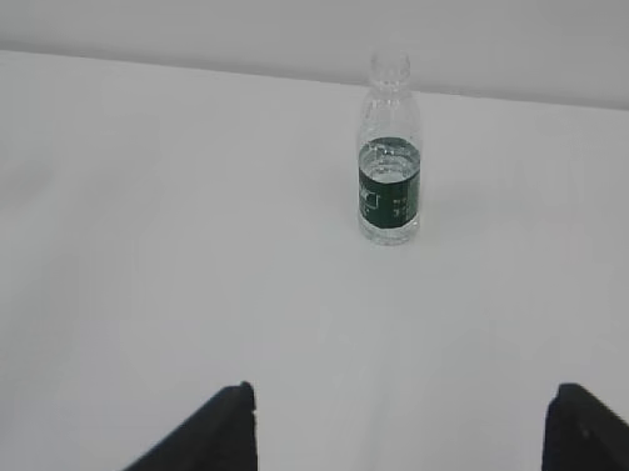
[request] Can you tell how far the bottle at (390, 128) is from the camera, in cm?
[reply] 49.7
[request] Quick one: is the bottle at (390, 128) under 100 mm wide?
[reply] yes
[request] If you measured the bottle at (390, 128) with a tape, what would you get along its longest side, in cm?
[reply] 17.5
